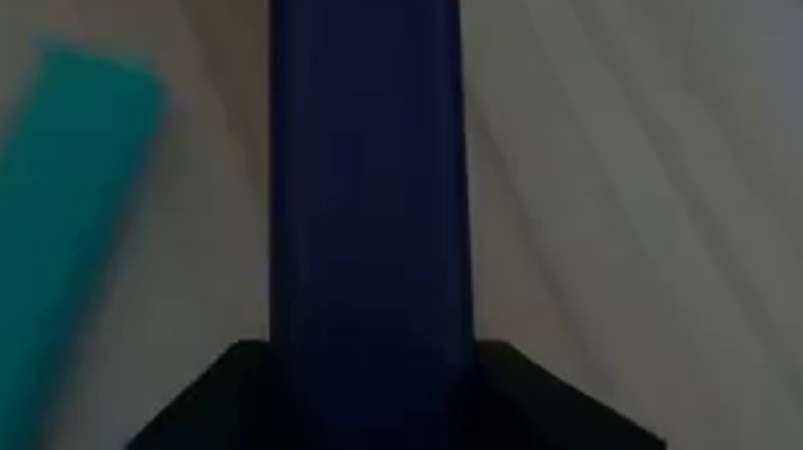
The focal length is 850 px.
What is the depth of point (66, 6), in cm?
17.7
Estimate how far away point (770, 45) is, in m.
0.196
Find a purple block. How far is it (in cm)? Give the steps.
Location: (364, 202)
Edge pixels: (270, 231), (469, 231)
Size in the image = 469 − 270 = 199 px
True size ≈ 2.3 cm
Depth = focal length × true size / size in the image = 850 × 2.3 / 199 = 9.8 cm
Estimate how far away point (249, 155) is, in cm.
17.2
